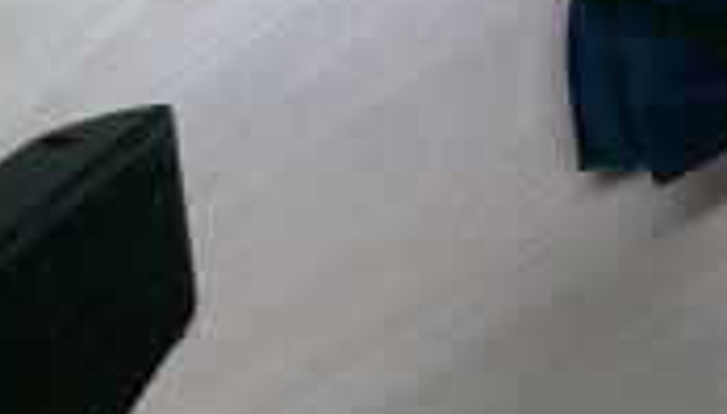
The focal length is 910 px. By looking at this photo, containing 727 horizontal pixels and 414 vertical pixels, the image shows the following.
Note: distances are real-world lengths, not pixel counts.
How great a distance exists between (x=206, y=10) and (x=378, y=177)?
47mm

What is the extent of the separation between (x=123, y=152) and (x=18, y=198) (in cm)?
1.2

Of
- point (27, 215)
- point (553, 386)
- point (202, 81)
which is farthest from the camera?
point (202, 81)

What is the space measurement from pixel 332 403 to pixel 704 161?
0.081 metres

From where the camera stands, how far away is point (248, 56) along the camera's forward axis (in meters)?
0.179

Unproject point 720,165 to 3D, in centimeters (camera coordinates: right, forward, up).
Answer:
(6.3, 15.2, 0.7)

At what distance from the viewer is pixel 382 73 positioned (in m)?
0.171

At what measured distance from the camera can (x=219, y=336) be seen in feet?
0.591

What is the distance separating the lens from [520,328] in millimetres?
163

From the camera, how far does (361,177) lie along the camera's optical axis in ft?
0.564

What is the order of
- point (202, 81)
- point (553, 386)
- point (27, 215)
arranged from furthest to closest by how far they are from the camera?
point (202, 81) > point (553, 386) > point (27, 215)

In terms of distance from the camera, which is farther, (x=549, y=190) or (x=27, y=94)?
(x=27, y=94)

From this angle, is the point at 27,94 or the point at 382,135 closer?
the point at 382,135

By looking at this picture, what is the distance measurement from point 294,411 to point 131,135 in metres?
0.095

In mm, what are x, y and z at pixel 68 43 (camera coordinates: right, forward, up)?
(-55, 190, 32)

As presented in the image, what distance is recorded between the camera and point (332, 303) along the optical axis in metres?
0.174

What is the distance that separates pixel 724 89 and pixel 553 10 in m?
0.037

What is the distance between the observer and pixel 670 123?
141 mm

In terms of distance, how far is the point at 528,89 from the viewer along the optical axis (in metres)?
0.162

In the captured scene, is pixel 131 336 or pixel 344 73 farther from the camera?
pixel 344 73

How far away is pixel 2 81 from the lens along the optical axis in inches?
7.65

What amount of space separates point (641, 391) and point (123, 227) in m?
0.101

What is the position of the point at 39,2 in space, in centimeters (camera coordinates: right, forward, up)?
(-6.1, 19.2, 4.0)
